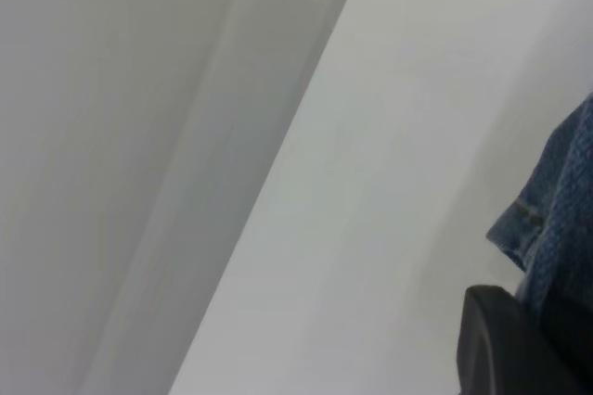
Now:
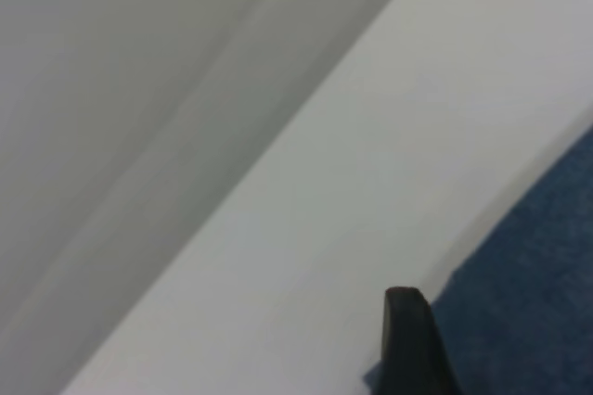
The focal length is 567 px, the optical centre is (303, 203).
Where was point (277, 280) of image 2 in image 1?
[380, 163]
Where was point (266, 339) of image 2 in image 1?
[383, 230]
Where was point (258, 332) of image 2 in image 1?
[372, 225]
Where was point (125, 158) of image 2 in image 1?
[195, 82]
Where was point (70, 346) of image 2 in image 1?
[193, 286]
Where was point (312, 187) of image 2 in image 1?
[398, 47]
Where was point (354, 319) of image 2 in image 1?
[483, 181]
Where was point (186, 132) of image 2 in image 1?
[249, 36]
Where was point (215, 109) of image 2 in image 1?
[274, 1]
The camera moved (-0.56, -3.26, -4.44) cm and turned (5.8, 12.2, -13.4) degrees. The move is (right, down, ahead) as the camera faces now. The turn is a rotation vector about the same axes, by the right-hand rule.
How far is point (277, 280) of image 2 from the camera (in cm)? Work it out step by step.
Same point in image 1: (380, 163)
Lens distortion: small
Corrected for the turn = (380, 163) rotated by (-5.8, -12.2, 13.4) degrees = (260, 225)
Shift in y = 225 − 280 = -55 px
Pixels from centre = 225 − 203 = 22 px
Depth = (focal length × move down − pixels from centre × move ahead) ÷ shift = (567 × (-3.26) − 22 × (-4.44)) ÷ (-55) = (-1848.42 − (-97.68)) ÷ (-55) = -1750.74 ÷ (-55) = 31.8 cm
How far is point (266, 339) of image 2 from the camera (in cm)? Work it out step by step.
Same point in image 1: (383, 230)
Lens distortion: small
Corrected for the turn = (383, 230) rotated by (-5.8, -12.2, 13.4) degrees = (248, 291)
Shift in y = 291 − 339 = -48 px
Pixels from centre = 291 − 203 = 88 px
Depth = (focal length × move down − pixels from centre × move ahead) ÷ shift = (567 × (-3.26) − 88 × (-4.44)) ÷ (-48) = (-1848.42 − (-390.72)) ÷ (-48) = -1457.7 ÷ (-48) = 30.4 cm
